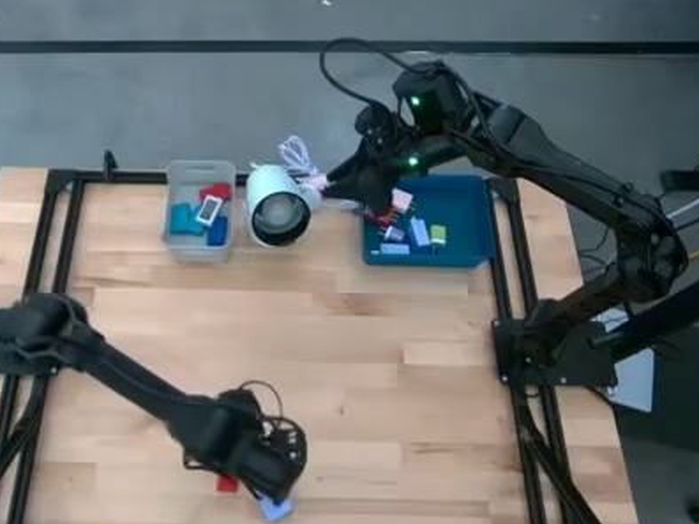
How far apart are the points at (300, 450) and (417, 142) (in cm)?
45.7
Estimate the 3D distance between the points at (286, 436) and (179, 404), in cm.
21.6
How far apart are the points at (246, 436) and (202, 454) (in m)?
0.070
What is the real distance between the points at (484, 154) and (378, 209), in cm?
14.1
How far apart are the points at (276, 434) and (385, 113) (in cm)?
48.4
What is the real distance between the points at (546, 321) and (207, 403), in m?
0.564
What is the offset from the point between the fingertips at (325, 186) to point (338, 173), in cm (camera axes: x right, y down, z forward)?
1.9, -2.0, 0.9
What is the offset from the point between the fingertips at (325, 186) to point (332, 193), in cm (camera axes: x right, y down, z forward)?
0.7, 1.5, -3.1
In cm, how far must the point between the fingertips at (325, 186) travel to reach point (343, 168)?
3.8
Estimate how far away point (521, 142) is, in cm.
66.1
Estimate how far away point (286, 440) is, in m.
0.815
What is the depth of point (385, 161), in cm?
75.6
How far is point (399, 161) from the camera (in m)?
0.749
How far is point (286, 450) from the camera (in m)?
0.810
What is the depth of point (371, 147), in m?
0.811
